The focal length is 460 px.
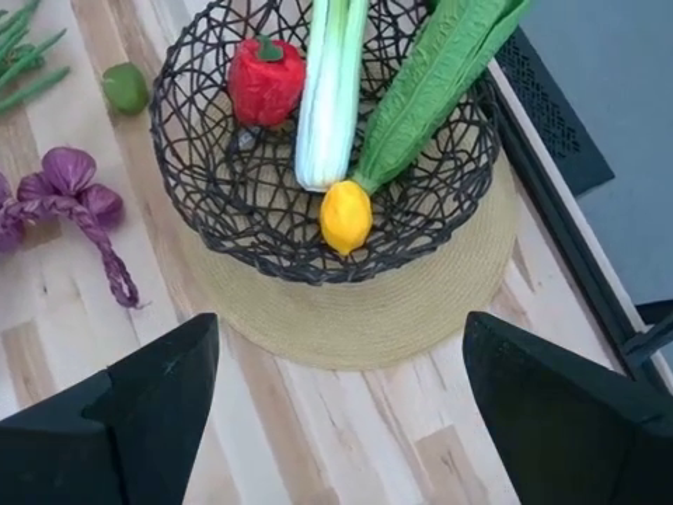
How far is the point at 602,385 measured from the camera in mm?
73

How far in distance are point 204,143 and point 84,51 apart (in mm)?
225

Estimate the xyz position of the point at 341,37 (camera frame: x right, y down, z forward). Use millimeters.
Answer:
(4, -200, 425)

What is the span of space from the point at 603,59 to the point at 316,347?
1.567m

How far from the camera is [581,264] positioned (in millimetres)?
504

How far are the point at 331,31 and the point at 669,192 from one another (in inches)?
56.35

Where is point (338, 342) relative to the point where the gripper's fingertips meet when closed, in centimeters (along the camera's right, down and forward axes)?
(0.0, 7.3, 35.6)

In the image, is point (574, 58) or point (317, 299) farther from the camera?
point (574, 58)

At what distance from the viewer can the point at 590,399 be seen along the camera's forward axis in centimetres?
6.9

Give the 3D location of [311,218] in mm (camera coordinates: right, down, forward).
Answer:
(-27, -37, 488)

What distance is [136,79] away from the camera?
482mm

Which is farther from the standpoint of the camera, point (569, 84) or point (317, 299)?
point (569, 84)

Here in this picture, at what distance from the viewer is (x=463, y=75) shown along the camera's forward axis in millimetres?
408

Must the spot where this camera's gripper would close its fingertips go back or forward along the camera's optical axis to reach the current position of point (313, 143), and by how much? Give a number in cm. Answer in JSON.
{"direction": "forward", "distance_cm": 33.2}

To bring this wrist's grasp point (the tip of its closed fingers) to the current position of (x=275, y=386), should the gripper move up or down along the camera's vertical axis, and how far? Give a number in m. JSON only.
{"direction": "down", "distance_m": 0.115}

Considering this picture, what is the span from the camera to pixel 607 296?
19.55 inches

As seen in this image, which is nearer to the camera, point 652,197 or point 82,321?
point 82,321

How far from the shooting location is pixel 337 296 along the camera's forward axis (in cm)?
47.6

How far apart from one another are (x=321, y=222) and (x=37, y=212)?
0.278 metres

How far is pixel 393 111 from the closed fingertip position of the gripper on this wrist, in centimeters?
35.8

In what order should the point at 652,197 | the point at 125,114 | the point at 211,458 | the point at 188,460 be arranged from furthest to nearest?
the point at 652,197 > the point at 125,114 > the point at 211,458 > the point at 188,460

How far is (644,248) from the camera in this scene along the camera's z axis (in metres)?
1.398

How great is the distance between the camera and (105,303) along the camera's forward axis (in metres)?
0.456

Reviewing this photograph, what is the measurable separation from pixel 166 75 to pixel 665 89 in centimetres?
168.1

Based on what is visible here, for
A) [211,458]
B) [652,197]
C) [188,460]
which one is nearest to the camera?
[188,460]

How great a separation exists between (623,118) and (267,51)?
145.1cm

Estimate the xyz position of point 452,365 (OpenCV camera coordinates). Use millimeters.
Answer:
(116, 115, 473)
